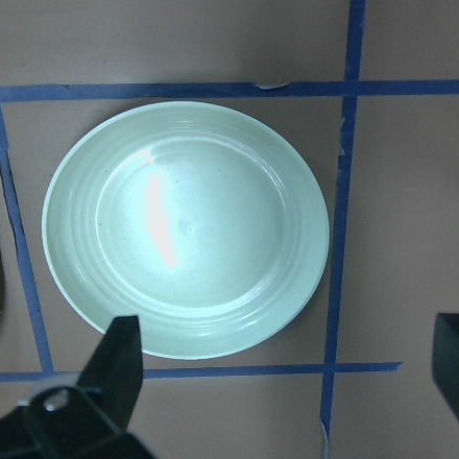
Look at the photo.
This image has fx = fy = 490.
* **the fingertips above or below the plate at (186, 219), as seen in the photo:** Below
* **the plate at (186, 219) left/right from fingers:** Left: 6.3 centimeters
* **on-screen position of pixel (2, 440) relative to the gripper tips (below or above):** Below
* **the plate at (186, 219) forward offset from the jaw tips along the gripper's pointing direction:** 19.3 centimeters
